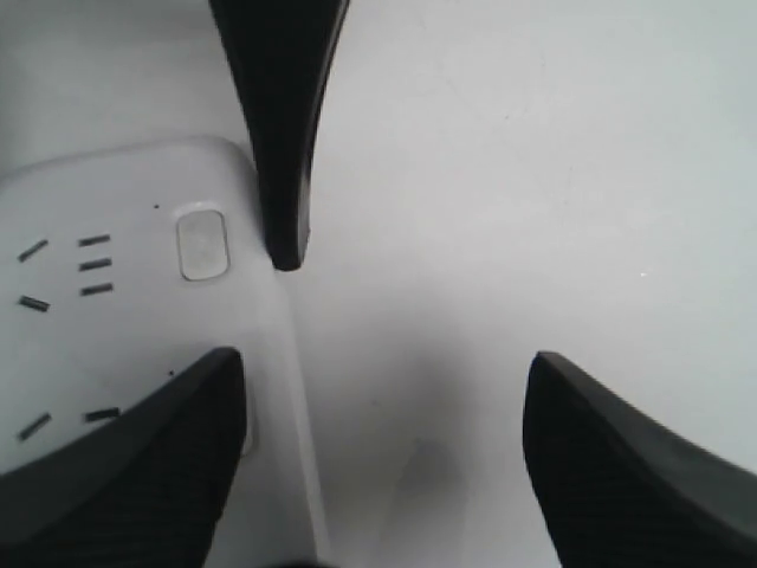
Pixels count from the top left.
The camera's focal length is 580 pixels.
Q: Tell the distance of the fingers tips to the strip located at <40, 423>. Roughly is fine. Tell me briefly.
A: roughly 0.08 m
